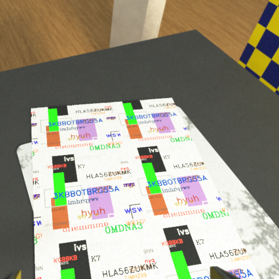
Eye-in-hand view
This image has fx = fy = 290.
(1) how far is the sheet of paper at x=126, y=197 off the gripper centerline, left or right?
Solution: 29 mm right
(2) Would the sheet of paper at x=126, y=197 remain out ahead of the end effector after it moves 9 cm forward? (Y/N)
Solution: Y
